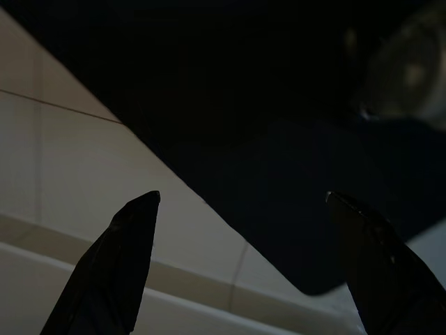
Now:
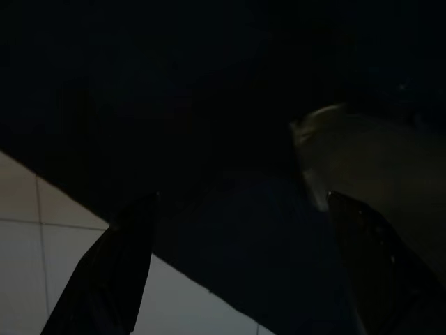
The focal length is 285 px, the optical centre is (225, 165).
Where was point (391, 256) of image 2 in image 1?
on the gripper
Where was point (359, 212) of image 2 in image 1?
on the gripper
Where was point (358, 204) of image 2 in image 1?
on the gripper
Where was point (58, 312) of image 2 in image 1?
on the gripper
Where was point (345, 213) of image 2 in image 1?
on the gripper
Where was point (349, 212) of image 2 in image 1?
on the gripper
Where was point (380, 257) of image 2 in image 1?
on the gripper
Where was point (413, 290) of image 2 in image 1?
on the gripper
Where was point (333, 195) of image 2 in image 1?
on the gripper
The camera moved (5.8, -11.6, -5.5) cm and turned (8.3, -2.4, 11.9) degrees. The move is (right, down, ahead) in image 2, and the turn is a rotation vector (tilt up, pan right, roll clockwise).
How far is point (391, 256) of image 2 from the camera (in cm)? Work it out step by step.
Match in image 1: it moves with the camera, so can't triangulate
Depth ≈ 7.1 cm
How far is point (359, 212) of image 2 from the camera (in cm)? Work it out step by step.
Match in image 1: it moves with the camera, so can't triangulate
Depth ≈ 8.8 cm
